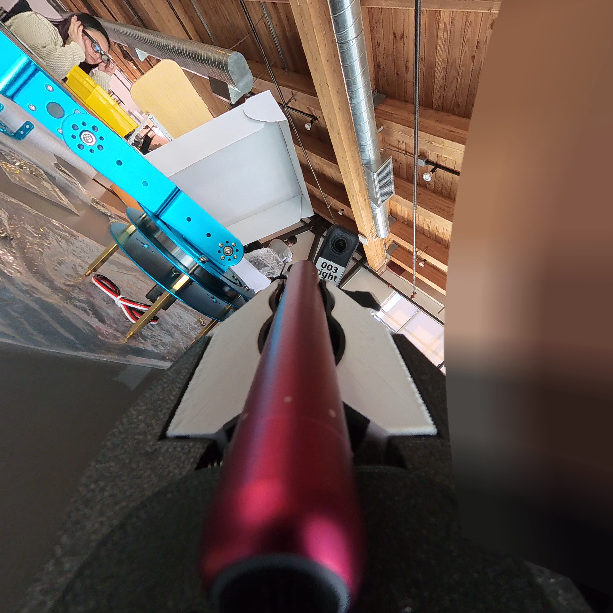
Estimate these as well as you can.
Prompt: In terms of depth, which comes first from the camera: the surface at (369, 113) or the surface at (251, 261)? Reply in plain English.
Response: The surface at (251, 261) is closest.

Prompt: In this photo, does the surface at (244, 118) lie less than 0.3 m from the point the shot was taken from? (yes/no)
Response: no

Prompt: If you measured straight from the surface at (159, 93) to the surface at (318, 1) with a ruler, what would you get? I need it in m. Reply in plain English.
Response: I get 2.318 m.

